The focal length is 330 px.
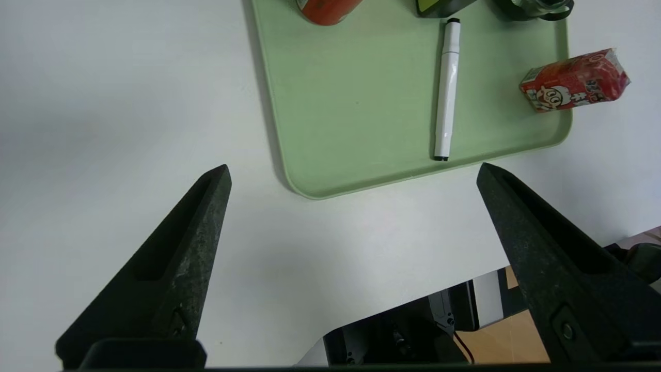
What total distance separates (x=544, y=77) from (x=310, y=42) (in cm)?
26.2

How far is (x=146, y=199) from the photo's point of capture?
0.287 metres

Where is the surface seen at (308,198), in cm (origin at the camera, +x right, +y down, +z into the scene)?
(-1.8, 1.4, 31.9)

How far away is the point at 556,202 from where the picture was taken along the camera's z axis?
43.4cm

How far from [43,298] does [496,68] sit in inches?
19.69

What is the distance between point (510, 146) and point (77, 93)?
0.445m

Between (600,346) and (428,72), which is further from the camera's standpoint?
(428,72)

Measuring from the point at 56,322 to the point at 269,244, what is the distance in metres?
0.185

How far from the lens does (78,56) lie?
0.265 metres

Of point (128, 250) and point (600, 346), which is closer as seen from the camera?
point (600, 346)

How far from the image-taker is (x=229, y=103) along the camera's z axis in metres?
0.301

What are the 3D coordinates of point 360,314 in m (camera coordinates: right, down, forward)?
(0.036, 0.142, 0.360)

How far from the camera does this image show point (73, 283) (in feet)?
0.901

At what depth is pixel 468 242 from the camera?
1.298 feet

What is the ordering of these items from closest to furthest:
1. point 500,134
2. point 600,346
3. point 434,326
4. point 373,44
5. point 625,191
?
point 600,346, point 373,44, point 500,134, point 434,326, point 625,191

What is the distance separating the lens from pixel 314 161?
329mm

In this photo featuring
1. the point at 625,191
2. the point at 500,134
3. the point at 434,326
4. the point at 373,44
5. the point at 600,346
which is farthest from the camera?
the point at 625,191

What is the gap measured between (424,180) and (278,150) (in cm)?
16.5

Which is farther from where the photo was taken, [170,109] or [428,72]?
[428,72]

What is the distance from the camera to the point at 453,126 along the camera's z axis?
0.374m

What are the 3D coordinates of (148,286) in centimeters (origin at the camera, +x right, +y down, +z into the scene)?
(-3.9, 2.2, 7.2)

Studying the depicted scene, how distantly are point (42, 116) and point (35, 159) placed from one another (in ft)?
0.114

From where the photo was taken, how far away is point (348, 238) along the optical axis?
34.8cm
